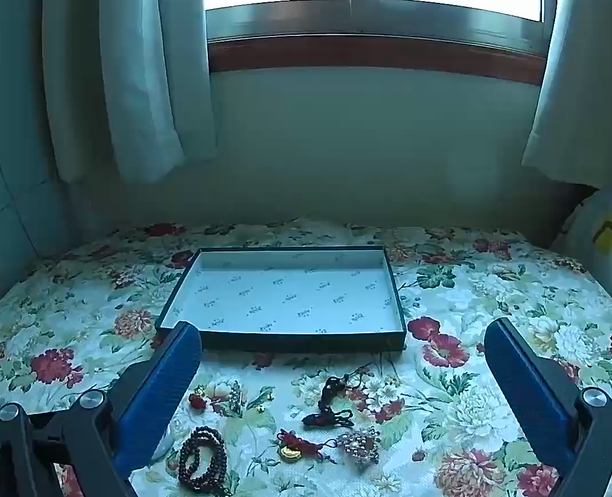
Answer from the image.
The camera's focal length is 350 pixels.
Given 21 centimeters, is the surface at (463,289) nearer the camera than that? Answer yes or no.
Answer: no
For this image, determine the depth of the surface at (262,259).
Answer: approximately 61 centimeters
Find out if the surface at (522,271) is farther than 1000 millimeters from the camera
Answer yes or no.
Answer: no
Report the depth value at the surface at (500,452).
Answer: approximately 28 centimeters
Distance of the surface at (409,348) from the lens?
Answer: approximately 43 centimeters
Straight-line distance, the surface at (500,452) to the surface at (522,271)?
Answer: approximately 38 centimeters
